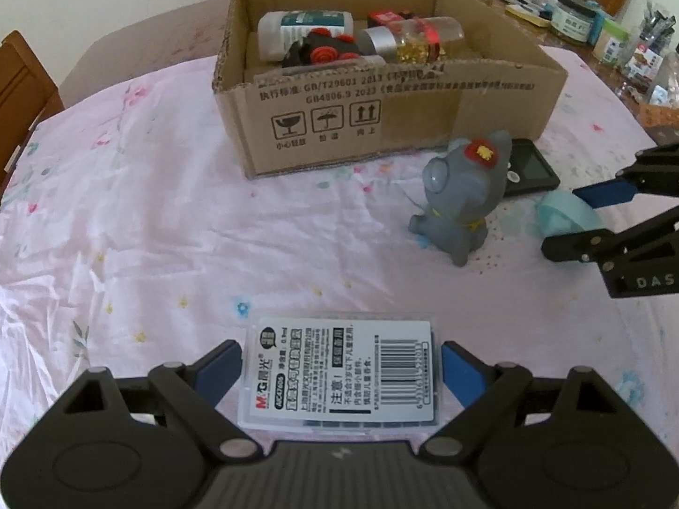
After spinning the image a half circle, would the red cap at 482,152 lie right or left of centre? Return JSON.
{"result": "left"}
To push the red cap at 482,152 off the nearer of the photo's left and right edges, which side of it do I poke, left or right? Return JSON.
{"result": "left"}
